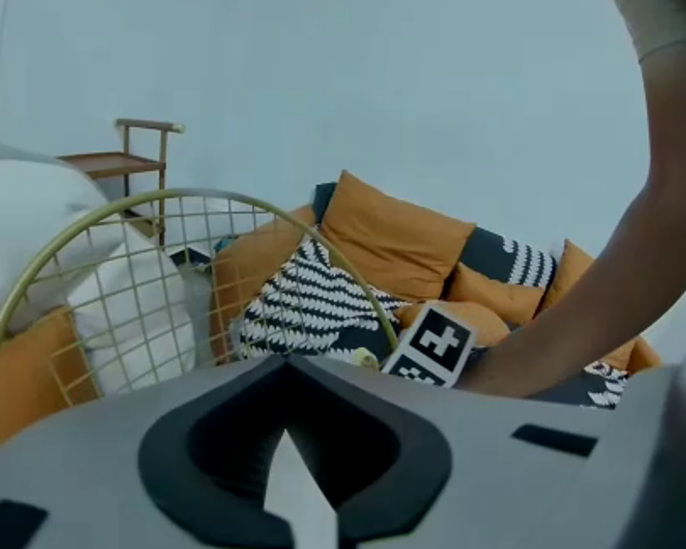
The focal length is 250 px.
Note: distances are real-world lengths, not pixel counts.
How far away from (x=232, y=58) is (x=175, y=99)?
434 millimetres

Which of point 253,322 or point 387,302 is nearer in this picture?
point 253,322

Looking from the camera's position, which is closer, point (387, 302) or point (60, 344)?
point (60, 344)

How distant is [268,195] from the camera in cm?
125.0

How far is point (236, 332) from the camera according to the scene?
2.047 feet

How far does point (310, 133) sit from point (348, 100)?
0.226 meters

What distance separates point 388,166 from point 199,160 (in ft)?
3.073

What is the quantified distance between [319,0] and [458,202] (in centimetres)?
110.1

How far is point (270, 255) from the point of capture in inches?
27.71

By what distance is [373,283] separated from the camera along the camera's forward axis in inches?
36.66

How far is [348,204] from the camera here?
958mm

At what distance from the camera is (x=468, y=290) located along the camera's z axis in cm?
96.6

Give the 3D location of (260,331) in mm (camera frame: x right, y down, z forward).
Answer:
(-204, 149, 627)

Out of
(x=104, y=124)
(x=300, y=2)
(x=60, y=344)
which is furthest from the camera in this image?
(x=300, y=2)

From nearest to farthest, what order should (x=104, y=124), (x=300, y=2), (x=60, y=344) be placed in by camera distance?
(x=60, y=344), (x=104, y=124), (x=300, y=2)

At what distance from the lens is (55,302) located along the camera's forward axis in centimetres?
24.5

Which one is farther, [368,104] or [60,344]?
[368,104]

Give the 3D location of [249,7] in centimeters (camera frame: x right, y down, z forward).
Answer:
(-37.5, -127.4, 76.2)

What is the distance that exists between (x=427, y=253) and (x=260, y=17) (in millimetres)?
1316

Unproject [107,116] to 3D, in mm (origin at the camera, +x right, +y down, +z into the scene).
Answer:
(-797, -532, 530)

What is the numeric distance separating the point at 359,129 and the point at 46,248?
1.143m

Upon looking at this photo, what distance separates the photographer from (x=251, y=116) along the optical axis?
1.054 meters

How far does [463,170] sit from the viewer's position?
3.414 ft
